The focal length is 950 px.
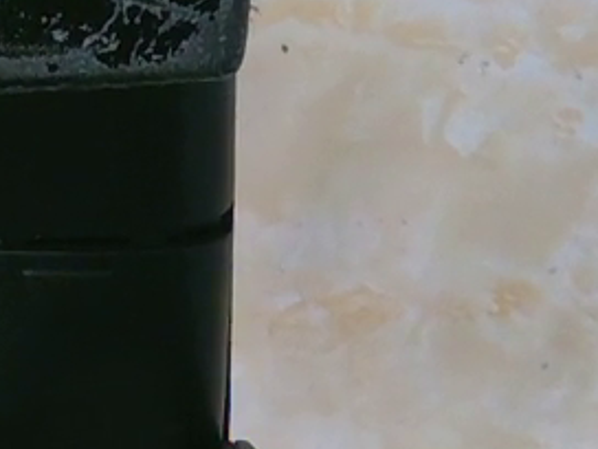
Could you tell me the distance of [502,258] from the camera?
31.6cm

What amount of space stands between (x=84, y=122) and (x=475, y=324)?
230 millimetres

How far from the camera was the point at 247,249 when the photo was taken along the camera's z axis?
1.041ft

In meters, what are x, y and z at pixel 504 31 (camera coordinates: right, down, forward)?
(0.062, -0.059, 0.324)

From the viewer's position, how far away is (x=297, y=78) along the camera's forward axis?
12.72 inches

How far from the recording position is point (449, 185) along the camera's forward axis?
0.319 m

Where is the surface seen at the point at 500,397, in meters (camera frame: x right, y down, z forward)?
(0.062, 0.055, 0.312)

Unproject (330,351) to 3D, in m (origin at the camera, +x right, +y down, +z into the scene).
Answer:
(0.009, 0.041, 0.313)

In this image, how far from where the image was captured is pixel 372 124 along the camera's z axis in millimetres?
321

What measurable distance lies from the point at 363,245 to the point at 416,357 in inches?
1.56

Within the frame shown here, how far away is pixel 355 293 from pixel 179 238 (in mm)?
206

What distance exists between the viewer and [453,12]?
32.5cm

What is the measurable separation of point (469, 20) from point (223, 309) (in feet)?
0.728

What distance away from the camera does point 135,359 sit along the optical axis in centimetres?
12.1

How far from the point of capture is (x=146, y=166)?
10.6 centimetres

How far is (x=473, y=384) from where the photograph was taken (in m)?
0.312
